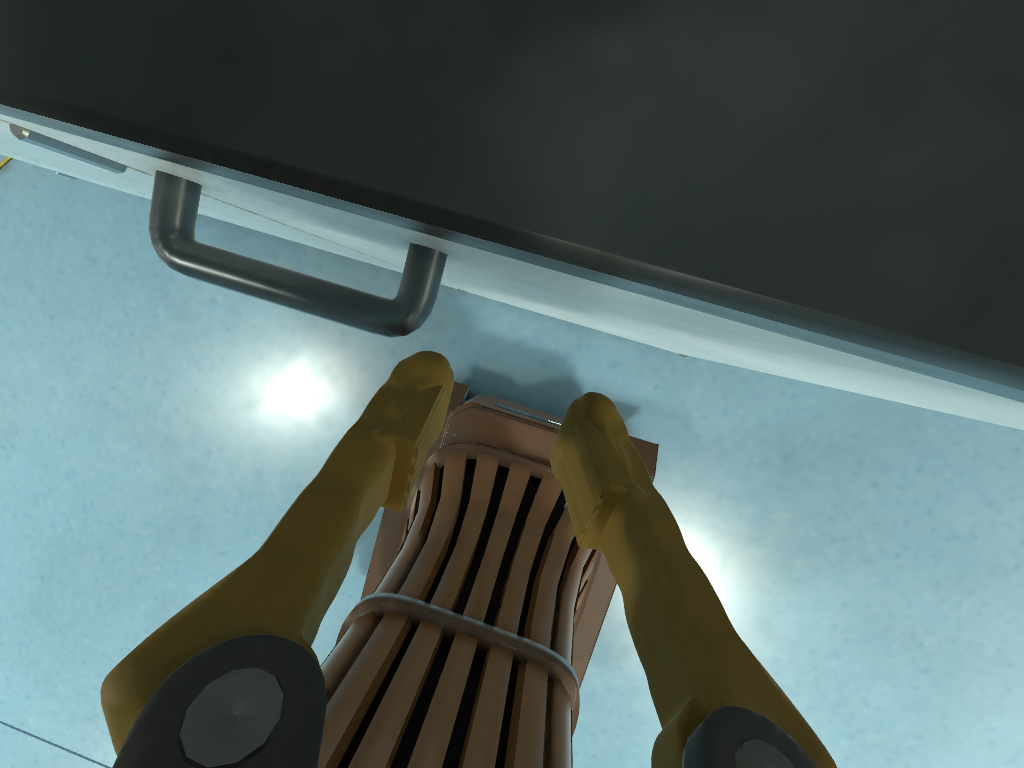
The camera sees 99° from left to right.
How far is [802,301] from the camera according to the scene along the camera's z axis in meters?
0.071

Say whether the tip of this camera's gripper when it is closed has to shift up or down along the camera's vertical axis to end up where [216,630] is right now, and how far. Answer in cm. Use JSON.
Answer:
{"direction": "down", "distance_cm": 2.1}

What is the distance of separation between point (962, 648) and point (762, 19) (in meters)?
1.312

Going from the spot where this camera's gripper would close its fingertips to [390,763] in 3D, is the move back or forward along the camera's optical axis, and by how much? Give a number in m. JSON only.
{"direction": "forward", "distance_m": 0.174}

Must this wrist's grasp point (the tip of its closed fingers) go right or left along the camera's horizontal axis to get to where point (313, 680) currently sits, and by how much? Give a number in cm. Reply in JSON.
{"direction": "left", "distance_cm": 2.1}

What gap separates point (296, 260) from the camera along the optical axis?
939mm

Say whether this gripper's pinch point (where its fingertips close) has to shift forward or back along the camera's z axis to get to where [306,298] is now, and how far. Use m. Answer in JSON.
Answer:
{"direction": "forward", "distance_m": 0.020}

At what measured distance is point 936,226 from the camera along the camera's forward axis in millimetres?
67

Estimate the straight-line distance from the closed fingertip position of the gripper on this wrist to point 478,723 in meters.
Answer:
0.343

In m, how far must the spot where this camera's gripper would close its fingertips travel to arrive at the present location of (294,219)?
0.151

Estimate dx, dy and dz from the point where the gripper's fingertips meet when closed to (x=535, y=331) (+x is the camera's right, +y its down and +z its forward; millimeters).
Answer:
(51, -118, 758)

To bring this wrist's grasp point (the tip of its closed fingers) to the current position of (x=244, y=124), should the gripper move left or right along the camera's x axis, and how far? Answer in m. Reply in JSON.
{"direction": "left", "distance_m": 0.046}

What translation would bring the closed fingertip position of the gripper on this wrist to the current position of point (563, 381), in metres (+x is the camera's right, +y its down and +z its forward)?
(0.109, -0.015, 0.764)

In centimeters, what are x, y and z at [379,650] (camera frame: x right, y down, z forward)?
(-12.1, 24.3, 39.5)

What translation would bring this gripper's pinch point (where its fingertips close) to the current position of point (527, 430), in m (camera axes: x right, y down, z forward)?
(0.028, 0.068, 0.586)

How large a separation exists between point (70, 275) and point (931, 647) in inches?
80.14

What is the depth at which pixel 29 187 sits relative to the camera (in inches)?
39.27

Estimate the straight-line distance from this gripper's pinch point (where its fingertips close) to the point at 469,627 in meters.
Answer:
0.393

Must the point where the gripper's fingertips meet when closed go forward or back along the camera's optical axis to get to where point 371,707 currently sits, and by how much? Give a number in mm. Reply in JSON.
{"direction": "forward", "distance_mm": 227}

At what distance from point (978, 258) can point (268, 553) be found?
0.117 m
